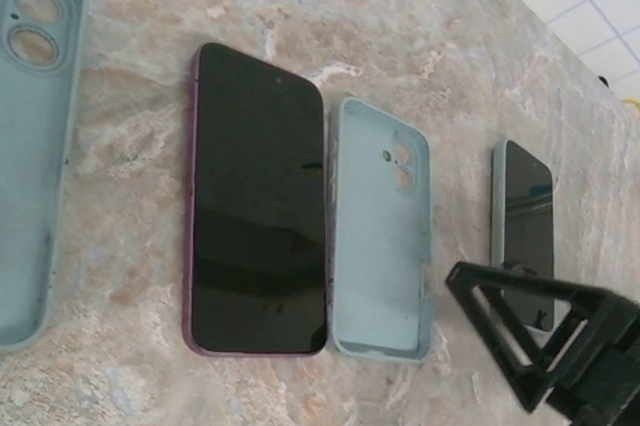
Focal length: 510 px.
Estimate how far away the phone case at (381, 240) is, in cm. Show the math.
Physical span ≈ 15.4 cm
Opposite edges: (380, 110), (382, 359)
Span in pixels = √((382 - 380)² + (359 - 110)²) = 249 px
Distance from the camera = focal length · physical span / span in pixels = 510 · 15.4 / 249 = 31.5 cm
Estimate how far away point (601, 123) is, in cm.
57.5
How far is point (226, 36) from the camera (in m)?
0.254
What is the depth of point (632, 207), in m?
0.594
